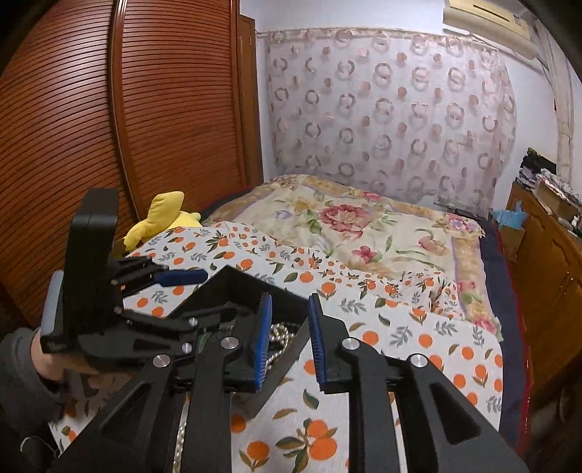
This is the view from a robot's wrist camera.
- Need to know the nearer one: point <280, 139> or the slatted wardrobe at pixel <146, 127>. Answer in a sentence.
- The slatted wardrobe at pixel <146, 127> is nearer the lens.
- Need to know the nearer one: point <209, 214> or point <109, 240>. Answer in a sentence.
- Point <109, 240> is nearer the lens.
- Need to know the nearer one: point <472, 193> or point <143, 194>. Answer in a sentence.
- Point <143, 194> is nearer the lens.
